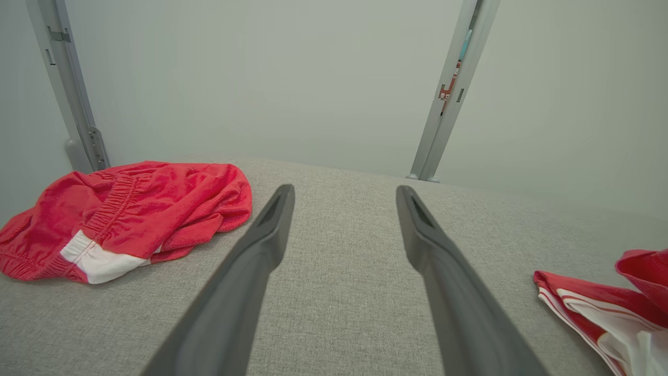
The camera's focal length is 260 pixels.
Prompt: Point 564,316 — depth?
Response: 22.0 centimeters

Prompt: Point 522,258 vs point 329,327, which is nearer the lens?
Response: Point 329,327

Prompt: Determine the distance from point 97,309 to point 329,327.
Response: 18.0 centimeters

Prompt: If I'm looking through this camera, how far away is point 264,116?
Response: 70.1 centimeters

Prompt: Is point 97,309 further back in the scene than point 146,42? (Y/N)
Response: N

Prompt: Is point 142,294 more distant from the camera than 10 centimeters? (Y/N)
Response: Y

